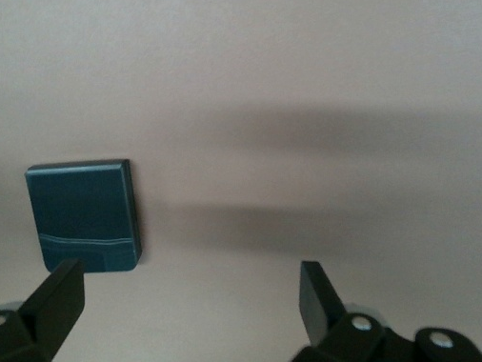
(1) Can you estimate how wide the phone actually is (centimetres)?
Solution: 7.4 centimetres
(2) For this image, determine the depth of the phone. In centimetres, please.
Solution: 26.5 centimetres
